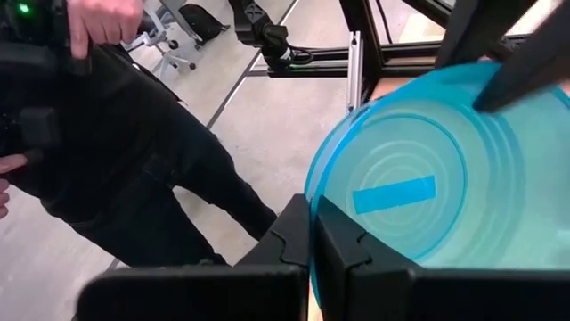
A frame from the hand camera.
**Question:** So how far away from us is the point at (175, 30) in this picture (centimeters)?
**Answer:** About 358.5 cm

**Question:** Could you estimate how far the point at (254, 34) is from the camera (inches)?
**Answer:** About 25.0 in

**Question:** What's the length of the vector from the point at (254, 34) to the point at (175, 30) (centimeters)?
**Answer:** About 347.7 cm

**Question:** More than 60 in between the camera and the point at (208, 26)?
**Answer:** Yes

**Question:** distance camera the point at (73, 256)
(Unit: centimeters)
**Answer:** About 212.5 cm

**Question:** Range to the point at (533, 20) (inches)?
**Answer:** About 18.9 in

